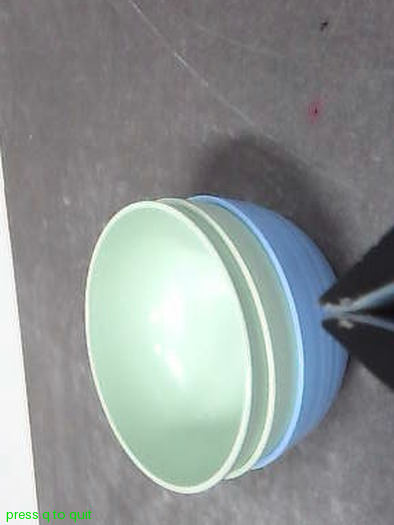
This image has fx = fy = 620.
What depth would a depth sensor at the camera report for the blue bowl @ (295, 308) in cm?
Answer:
25.1cm
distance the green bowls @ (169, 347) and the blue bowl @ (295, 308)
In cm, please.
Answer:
13.4cm
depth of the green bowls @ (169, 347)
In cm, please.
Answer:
36.8cm
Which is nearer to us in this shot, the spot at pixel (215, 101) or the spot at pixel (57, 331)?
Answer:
The spot at pixel (215, 101)
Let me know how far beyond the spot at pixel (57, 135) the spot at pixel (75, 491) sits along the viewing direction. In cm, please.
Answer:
11.0cm
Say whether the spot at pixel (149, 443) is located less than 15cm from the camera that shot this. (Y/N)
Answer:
N
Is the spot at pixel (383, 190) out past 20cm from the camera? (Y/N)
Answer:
Y
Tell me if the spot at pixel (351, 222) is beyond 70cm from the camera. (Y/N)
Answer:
N
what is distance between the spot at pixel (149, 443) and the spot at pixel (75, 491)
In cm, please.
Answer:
41.7cm
